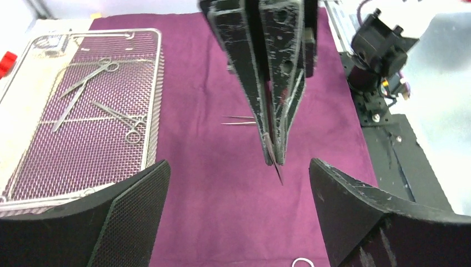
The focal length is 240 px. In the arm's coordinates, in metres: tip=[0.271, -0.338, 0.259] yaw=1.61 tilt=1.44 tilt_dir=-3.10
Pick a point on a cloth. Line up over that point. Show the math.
Cloth: pixel (239, 219)
Going straight down, the gripper lands at: (245, 234)
Error right in the picture ≈ -0.009 m
Error up in the picture ≈ 0.021 m
Picture right, in the arm's axes = (cos(yaw), sin(yaw)) = (cos(1.61), sin(1.61)) = (-0.039, 0.999)
Picture up, in the arm's axes = (-sin(yaw), cos(yaw)) = (-0.999, -0.039)
Move = error right × picture right + error up × picture up = -0.009 × (-0.039, 0.999) + 0.021 × (-0.999, -0.039) = (-0.021, -0.010) m
Goal = tip + move = (0.271, -0.338) + (-0.021, -0.010) = (0.250, -0.348) m
Distance to move = √((-0.021)² + (-0.010)²) = 0.023 m
Lined up before moving (within 0.02 m)? 0.023 ≥ 0.02, so no
